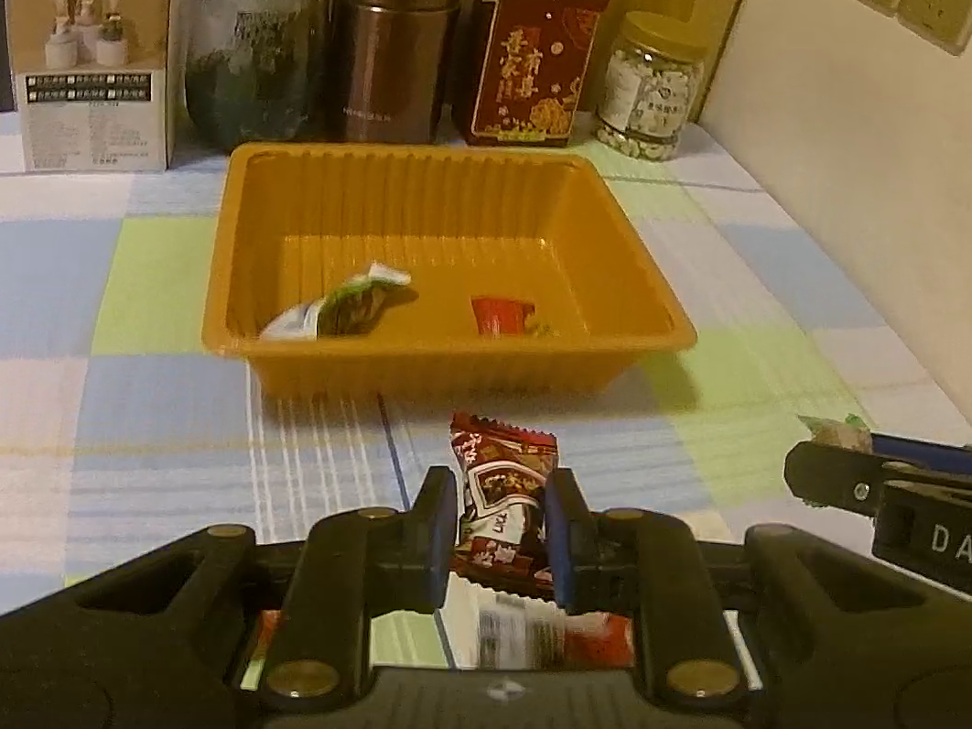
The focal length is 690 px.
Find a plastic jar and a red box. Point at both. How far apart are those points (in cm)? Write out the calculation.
Plastic jar: pixel (648, 91), depth ≈ 65.8 cm
Red box: pixel (531, 68), depth ≈ 60.7 cm
Offset in the image plane ≈ 12.1 cm
Depth offset = 65.8 − 60.7 = 5.1 cm
Distance = √(offset in the image plane² + depth offset²) = √(12.1² + 5.1²) = 13.1 cm
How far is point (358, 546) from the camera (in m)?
0.091
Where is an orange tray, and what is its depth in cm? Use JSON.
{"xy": [221, 322], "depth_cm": 32.3}
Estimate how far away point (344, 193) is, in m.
0.487
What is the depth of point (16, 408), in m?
0.316
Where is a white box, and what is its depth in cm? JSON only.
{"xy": [97, 48], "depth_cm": 42.7}
